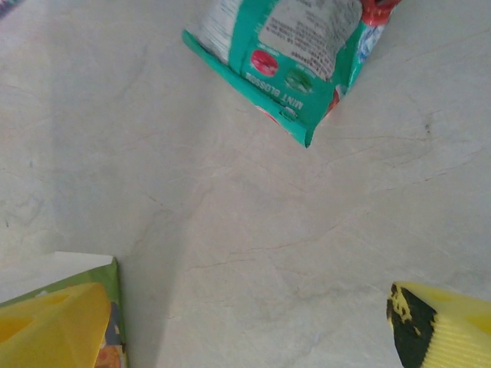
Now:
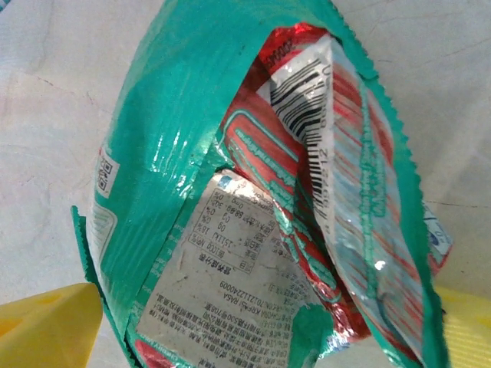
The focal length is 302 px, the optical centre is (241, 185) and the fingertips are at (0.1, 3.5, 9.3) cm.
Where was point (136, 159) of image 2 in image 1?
out of view
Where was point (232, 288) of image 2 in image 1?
[311, 14]
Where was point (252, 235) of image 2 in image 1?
out of view
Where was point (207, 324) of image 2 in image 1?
[297, 32]
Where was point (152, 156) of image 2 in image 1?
out of view
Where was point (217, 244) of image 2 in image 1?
out of view
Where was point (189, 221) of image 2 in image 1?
out of view
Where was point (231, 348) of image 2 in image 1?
[309, 46]
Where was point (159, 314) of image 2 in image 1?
[272, 29]
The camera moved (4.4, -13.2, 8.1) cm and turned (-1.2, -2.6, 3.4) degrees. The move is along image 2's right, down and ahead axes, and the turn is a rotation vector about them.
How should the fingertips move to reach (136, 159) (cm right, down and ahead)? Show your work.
In image 1: out of view, so can't triangulate
Depth ≈ 7.6 cm
Right of the camera = (x - centre x) × depth / focal length = (136 - 241) × 7.6 / 302 = -2.6 cm
Down from the camera = (y - centre y) × depth / focal length = (159 - 185) × 7.6 / 302 = -0.7 cm
From the fingertips = (right, down, depth) - fingertips = (-2.6, -0.7, 7.6) - (0.1, 3.5, 9.3) = (-2.7, -4.2, -1.7) cm
If I closed now, would that point be between the fingertips? no
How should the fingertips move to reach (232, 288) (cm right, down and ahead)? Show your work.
In image 1: (311, 14)
Lens distortion: small
Without the rotation = (311, 14) rotated by (1.2, 2.6, -3.4) degrees = (316, -1)
Disparity in y = -1 - 288 = -289 px
Pixels from centre = -1 - 185 = -186 px
Depth = (focal length × move down - pixels from centre × move ahead) / disparity = (302 × (-13.2) - (-186) × 8.1) / (-289) = (-3986.4 - (-1506.6)) / (-289) = -2479.8 / (-289) = 8.6 cm
Right of the camera = (x - centre x) × depth / focal length = (232 - 241) × 8.6 / 302 = -0.3 cm
Down from the camera = (y - centre y) × depth / focal length = (288 - 185) × 8.6 / 302 = 2.9 cm
From the fingertips = (right, down, depth) - fingertips = (-0.3, 2.9, 8.6) - (0.1, 3.5, 9.3) = (-0.4, -0.6, -0.7) cm
If I closed now, would that point be between the fingertips? yes
